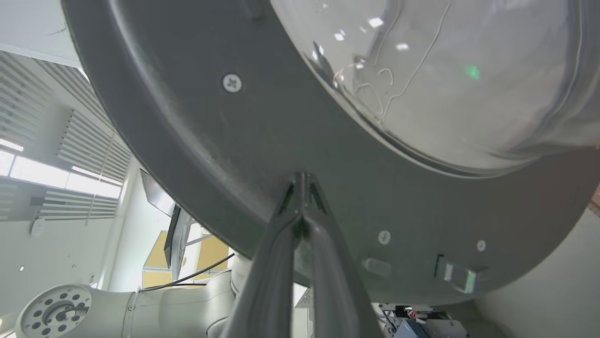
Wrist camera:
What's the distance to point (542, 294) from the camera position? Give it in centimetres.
41.0
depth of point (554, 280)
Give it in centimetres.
40.0
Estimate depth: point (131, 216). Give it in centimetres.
303.8
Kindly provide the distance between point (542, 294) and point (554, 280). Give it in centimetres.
3.6
